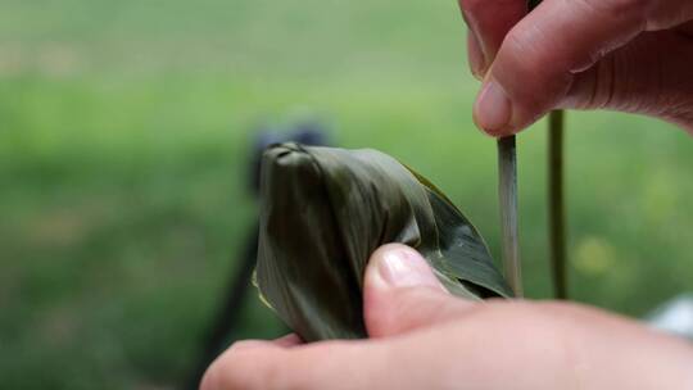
- which one is more distant the spot at (x=490, y=325) or the leaf wrapped bundle
(A) the spot at (x=490, y=325)
(B) the leaf wrapped bundle
- B
- Estimate how far from the lens the spot at (x=469, y=243) is.
(A) 508 mm
(B) 836 mm
- A
- What is the depth value of the spot at (x=542, y=42)?
(A) 366 mm
(B) 592 mm
- B
- Tell me the distance from the viewpoint to the spot at (x=342, y=239).
(A) 863 mm
(B) 1596 mm
(C) 467 mm
- C
